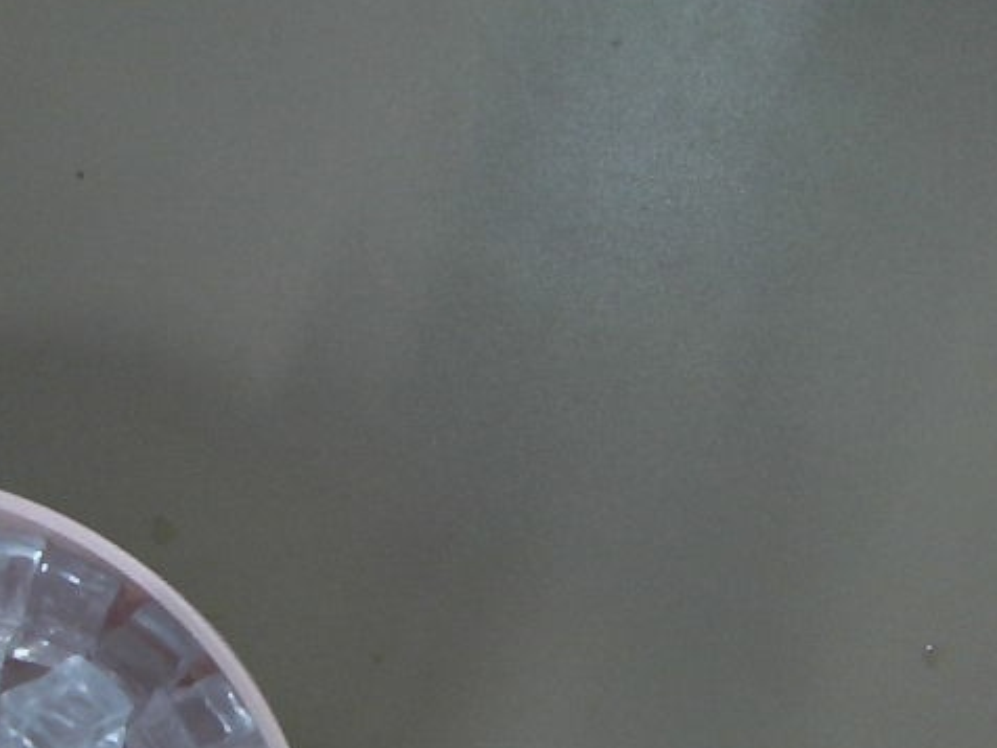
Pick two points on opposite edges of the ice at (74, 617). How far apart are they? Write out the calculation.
True span: about 1.8 cm
Edges: (31, 601), (101, 628)
Apparent span = sqrt((101 - 31)^2 + (628 - 601)^2) = 75 px
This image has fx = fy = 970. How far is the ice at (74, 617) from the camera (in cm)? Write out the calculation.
Depth = focal length * true span / apparent span = 970 * 1.8 / 75 = 23.3 cm
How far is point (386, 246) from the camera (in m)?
0.304
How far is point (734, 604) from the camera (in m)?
0.297
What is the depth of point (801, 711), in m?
0.294
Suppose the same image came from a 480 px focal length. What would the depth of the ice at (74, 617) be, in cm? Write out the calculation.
Depth = focal length * true span / apparent span = 480 * 1.8 / 75 = 11.5 cm
